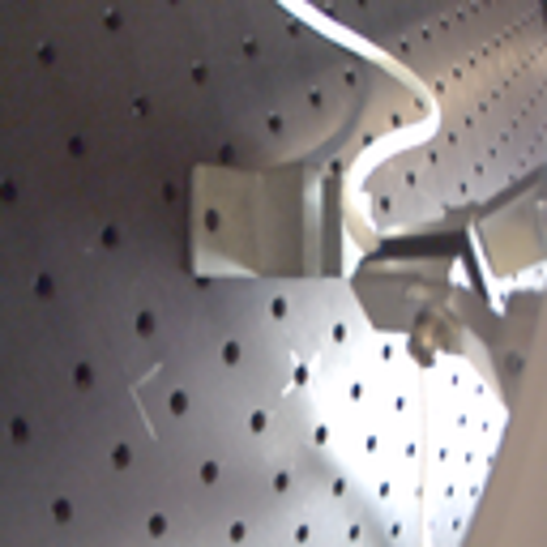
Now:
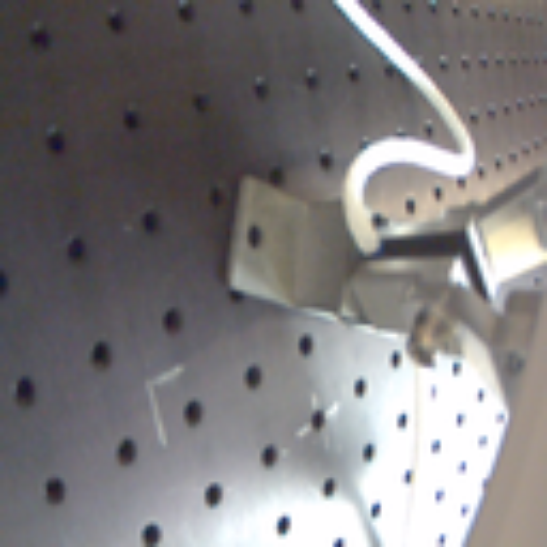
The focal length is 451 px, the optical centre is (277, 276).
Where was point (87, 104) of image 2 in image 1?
[31, 145]
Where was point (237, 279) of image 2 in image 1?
[200, 267]
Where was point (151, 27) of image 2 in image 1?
[81, 48]
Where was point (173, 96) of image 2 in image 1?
[112, 109]
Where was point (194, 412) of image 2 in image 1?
[179, 401]
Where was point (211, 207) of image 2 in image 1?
[166, 204]
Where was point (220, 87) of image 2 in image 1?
[157, 85]
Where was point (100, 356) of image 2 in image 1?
[82, 376]
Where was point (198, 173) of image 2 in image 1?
[148, 175]
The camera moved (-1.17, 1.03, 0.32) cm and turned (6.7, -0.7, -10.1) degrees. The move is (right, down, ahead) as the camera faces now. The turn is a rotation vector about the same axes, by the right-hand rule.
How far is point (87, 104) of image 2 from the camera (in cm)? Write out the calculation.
In image 1: (31, 145)
Lens distortion: too large to triangulate
Estimated depth: about 12.2 cm
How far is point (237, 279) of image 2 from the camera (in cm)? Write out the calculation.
In image 1: (200, 267)
Lens distortion: small
Without the rotation = (200, 267) rotated by (-6.7, 0.7, 10.1) degrees = (204, 307)
Shift in x = 204 - 237 = -33 px
Pixels from centre = 204 - 277 = -73 px
Depth = (focal length * move right - pixels from centre * move ahead) / shift = (451 * (-1.17) - (-73) * 0.32) / (-33) = (-527.67 - (-23.36)) / (-33) = -504.31 / (-33) = 15.3 cm
